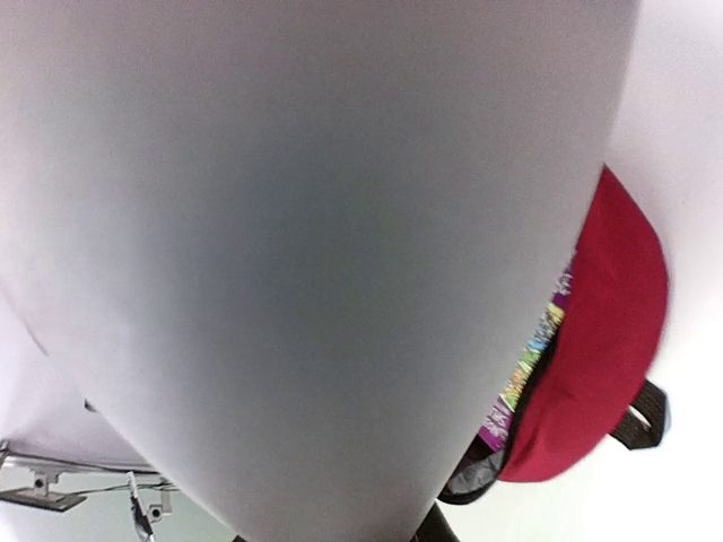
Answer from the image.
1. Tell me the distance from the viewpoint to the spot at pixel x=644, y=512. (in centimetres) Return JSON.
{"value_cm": 21.1}
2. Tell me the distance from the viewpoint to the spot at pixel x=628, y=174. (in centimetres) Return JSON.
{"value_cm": 27.2}
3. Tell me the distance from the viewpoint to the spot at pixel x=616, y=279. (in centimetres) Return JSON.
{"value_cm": 22.1}
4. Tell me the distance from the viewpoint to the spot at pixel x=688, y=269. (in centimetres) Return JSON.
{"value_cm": 22.1}
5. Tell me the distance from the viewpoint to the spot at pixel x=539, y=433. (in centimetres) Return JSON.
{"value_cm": 24.2}
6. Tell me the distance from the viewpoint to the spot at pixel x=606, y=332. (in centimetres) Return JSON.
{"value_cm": 22.5}
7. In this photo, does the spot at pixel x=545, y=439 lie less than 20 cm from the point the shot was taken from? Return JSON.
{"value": false}
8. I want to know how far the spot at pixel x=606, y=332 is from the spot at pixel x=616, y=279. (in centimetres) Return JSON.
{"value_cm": 3.7}
